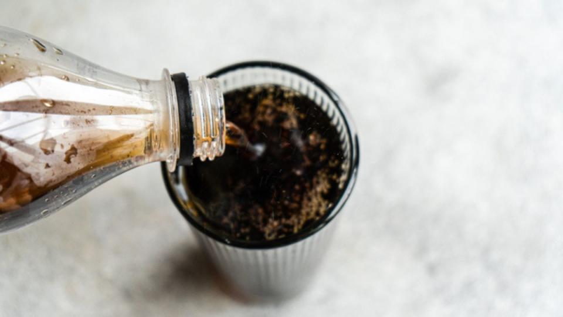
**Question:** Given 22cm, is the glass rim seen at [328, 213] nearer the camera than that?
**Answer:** No

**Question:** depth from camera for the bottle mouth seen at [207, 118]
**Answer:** Around 35.2cm

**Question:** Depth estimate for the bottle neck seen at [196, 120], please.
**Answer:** Around 35.1cm

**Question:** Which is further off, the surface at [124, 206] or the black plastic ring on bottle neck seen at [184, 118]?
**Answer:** The surface at [124, 206]

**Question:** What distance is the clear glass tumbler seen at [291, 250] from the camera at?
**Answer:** Around 38.8cm

